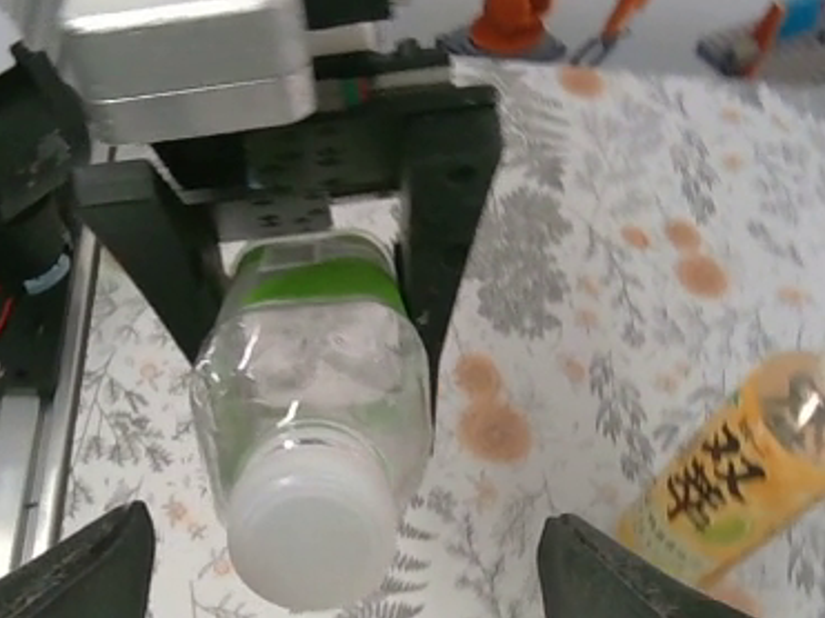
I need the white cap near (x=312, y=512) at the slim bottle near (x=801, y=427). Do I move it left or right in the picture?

Right.

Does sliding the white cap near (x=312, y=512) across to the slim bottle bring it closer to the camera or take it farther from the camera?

Farther.

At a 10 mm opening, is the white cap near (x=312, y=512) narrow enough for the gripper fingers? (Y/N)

N.

